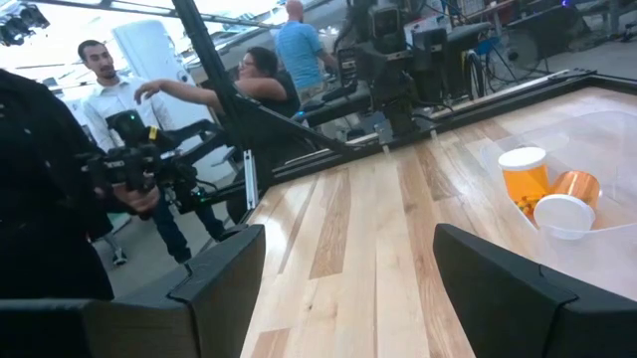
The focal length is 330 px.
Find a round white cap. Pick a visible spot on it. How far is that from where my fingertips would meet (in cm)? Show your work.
Where the fingertips would meet: at (352, 236), depth ≈ 10.9 cm
Round white cap: at (521, 159), depth ≈ 33.8 cm
Ahead = object depth - fingertip depth = 33.8 - 10.9 = 22.9 cm
Right of the fingertips ≈ 20.0 cm
Down from the fingertips ≈ -4.1 cm
Total distance = sqrt(ahead^2 + right^2 + down^2) = sqrt(22.9^2 + 20.0^2 + (-4.1)^2) = 30.7 cm
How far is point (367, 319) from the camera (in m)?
0.319
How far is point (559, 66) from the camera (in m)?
3.143
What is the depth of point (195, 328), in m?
0.060
